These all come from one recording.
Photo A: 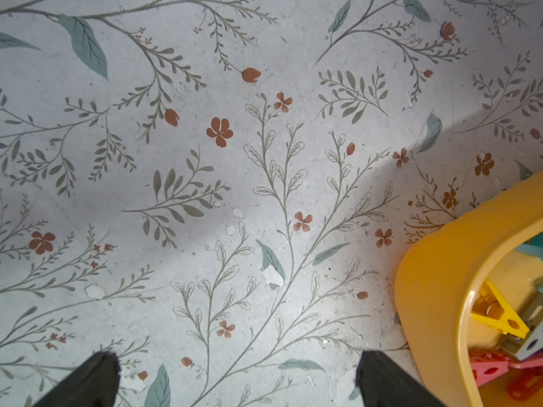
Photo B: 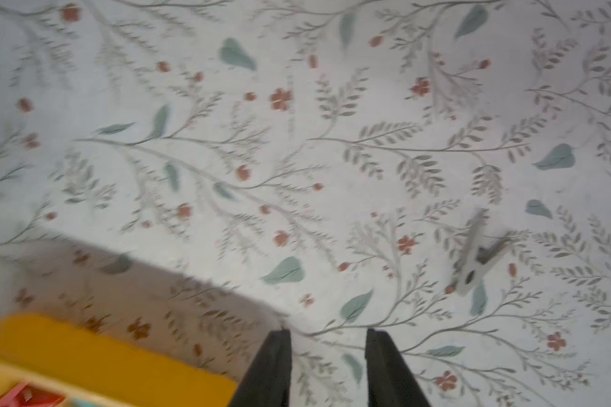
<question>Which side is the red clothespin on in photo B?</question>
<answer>Left.</answer>
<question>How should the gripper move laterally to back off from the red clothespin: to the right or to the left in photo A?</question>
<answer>Left.</answer>
